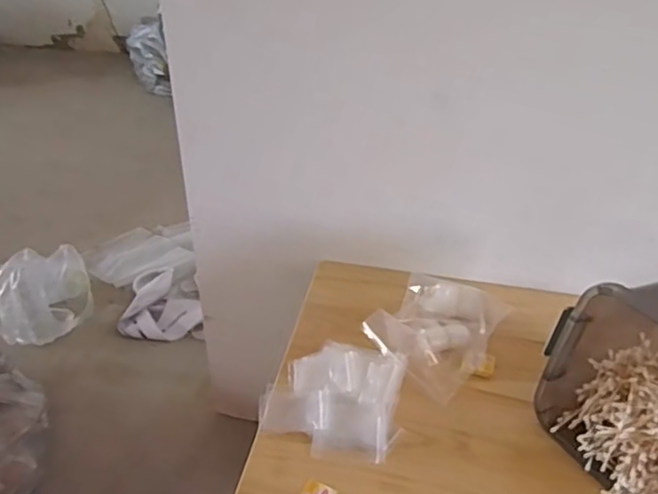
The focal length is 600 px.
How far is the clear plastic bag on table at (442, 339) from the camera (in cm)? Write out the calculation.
Edges: (368, 316), (454, 395)
Actual span ≈ 19.5 cm
Span in the image = sqrt((454 - 368)^2 + (395 - 316)^2) = 117 px
Depth = focal length * actual span / span in the image = 600 * 19.5 / 117 = 100.0 cm
